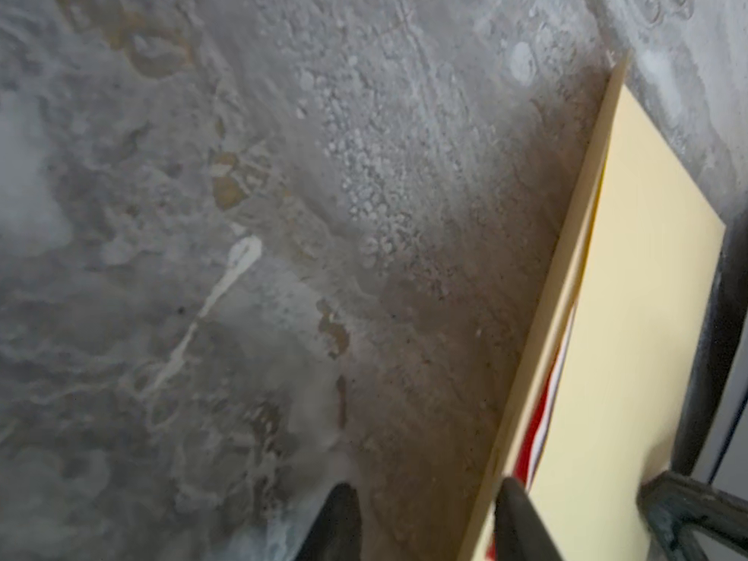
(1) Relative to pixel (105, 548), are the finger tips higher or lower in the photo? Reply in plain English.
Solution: In the photo, the finger tips appear higher than pixel (105, 548).
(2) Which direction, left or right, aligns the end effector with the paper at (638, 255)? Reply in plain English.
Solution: Relative to the end effector, the paper at (638, 255) falls on the right.
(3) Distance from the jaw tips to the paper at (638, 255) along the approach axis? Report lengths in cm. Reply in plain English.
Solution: Along where the gripper points, the separation between its tips and the paper at (638, 255) is 8.6 centimetres.
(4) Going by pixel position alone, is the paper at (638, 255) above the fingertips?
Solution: Yes.
